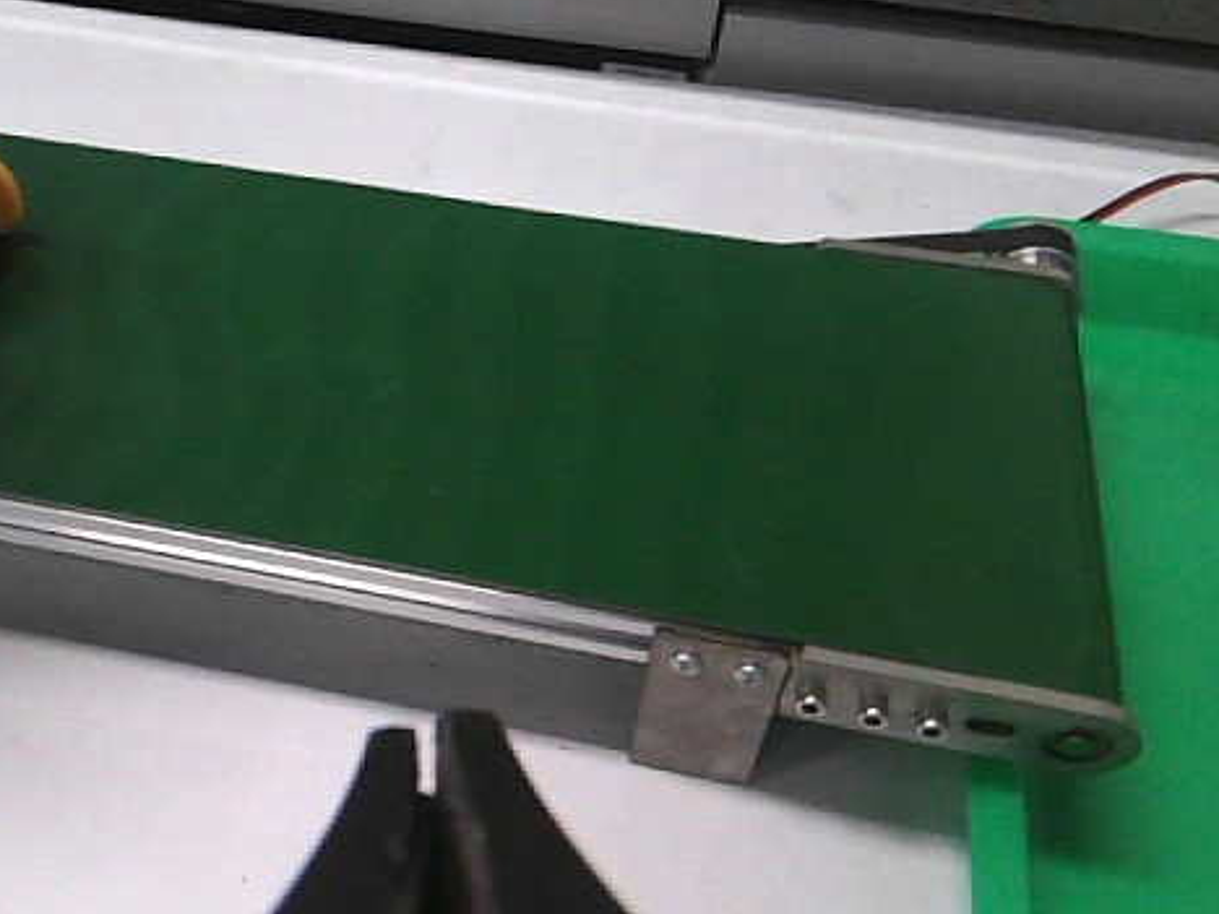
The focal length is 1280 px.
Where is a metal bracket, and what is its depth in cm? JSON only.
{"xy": [717, 683], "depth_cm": 32.2}
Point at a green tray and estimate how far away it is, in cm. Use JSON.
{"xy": [1116, 878], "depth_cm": 34.1}
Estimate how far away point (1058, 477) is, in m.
0.342
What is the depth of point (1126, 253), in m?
0.452
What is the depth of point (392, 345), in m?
0.374
